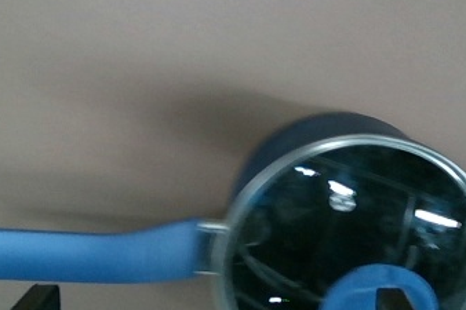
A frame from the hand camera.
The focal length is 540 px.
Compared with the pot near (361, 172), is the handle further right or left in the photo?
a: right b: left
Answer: b
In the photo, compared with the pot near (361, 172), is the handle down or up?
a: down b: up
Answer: a
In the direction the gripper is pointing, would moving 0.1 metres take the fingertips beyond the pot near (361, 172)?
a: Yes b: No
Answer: b
